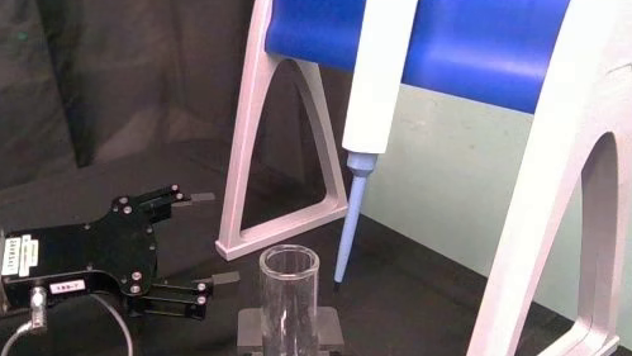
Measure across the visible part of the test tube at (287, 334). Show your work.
Physical size ~ 1.6 cm
Edge pixels: (263, 335), (317, 334)
Size in the image = sqrt((317 - 263)**2 + (335 - 334)**2) = 54 px
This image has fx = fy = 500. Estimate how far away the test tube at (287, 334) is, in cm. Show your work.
Depth = focal length * physical size / size in the image = 500 * 1.6 / 54 = 14.8 cm
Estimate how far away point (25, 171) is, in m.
0.709
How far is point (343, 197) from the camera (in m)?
0.578
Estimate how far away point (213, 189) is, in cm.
66.3
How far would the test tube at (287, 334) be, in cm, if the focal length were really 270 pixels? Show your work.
Depth = focal length * physical size / size in the image = 270 * 1.6 / 54 = 8.0 cm
